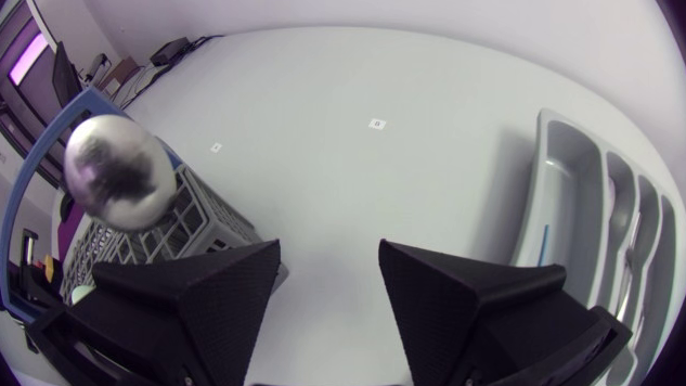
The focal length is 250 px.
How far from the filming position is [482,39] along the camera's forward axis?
334mm

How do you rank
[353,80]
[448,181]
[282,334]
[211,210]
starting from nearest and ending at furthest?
1. [211,210]
2. [282,334]
3. [448,181]
4. [353,80]

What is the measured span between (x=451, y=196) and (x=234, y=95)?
1.284ft

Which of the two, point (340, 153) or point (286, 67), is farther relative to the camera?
point (286, 67)

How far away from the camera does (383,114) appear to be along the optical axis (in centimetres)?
29.1

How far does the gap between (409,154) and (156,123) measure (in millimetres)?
558

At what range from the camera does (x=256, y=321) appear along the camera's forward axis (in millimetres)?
83

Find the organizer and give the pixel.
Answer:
[554, 183]

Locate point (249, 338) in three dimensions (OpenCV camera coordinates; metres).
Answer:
(-0.034, 0.055, 0.076)

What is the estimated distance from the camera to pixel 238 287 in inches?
2.69

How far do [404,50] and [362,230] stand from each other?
0.315 metres

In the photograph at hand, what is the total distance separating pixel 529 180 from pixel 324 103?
0.276 m

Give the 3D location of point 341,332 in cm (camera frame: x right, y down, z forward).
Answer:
(0.0, 11.6, 18.3)

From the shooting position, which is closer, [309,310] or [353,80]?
[309,310]

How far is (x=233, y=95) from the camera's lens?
0.395 metres

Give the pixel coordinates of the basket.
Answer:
(203, 220)

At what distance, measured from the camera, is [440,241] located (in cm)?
20.4

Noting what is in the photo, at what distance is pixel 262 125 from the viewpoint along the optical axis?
1.081 ft

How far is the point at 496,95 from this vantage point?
27.1 cm
